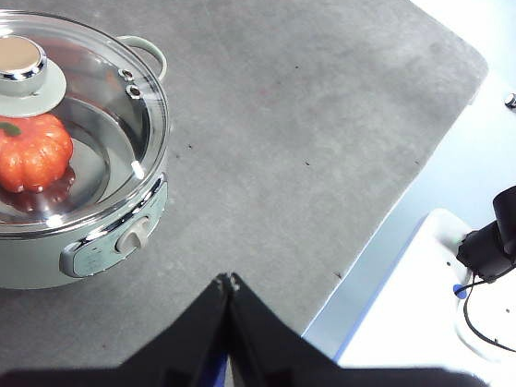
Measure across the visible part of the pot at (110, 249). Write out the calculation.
True size: about 25.7 cm
Opposite edges: (47, 15), (47, 286)
Size in pixels = 286 - 15 = 271 px
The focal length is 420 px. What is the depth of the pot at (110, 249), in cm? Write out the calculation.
Depth = focal length * true size / size in pixels = 420 * 25.7 / 271 = 39.8 cm
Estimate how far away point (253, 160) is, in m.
0.57
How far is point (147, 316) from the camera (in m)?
0.44
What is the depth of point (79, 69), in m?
0.42
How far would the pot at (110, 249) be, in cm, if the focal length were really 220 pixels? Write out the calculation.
Depth = focal length * true size / size in pixels = 220 * 25.7 / 271 = 20.9 cm
